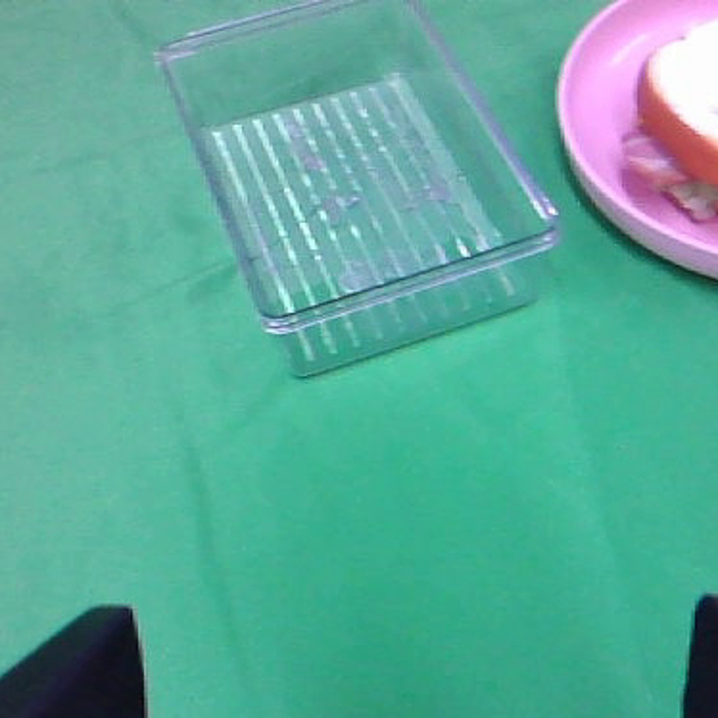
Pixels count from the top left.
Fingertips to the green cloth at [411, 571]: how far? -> 254 millimeters
